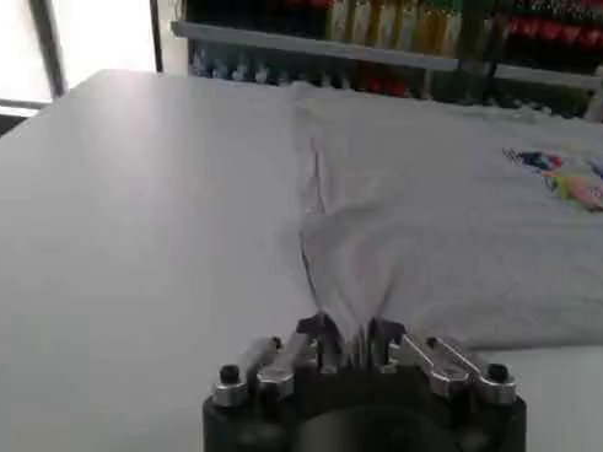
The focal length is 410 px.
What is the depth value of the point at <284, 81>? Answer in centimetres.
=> 129
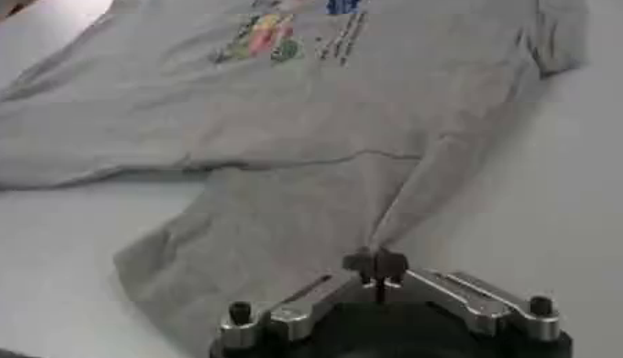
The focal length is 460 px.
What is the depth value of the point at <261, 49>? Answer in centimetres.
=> 44
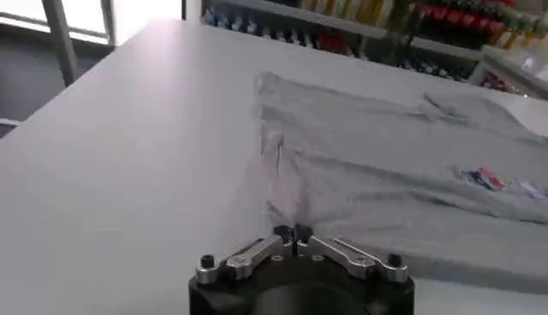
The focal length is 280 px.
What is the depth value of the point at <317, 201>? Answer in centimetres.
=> 27
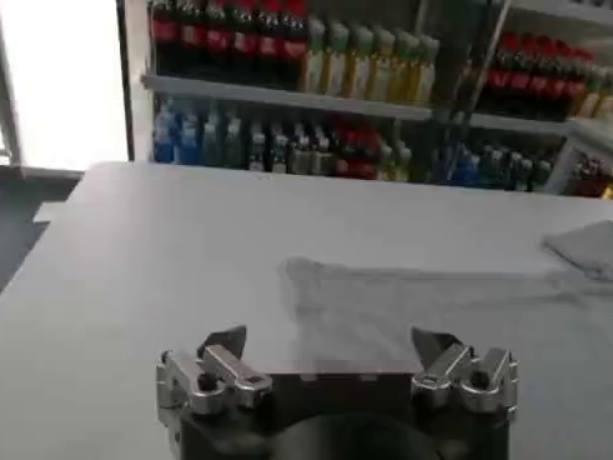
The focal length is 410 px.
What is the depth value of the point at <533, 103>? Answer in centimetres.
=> 141
